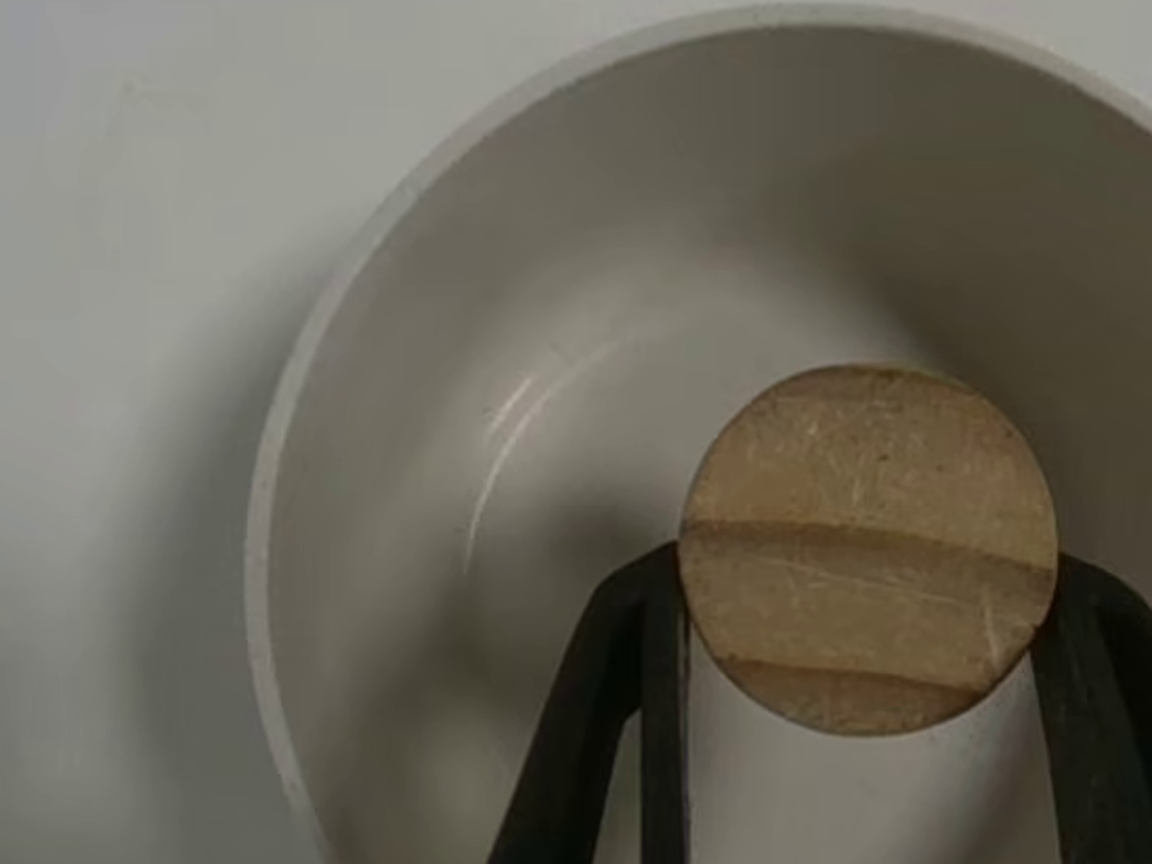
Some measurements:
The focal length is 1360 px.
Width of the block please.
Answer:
3.3 cm
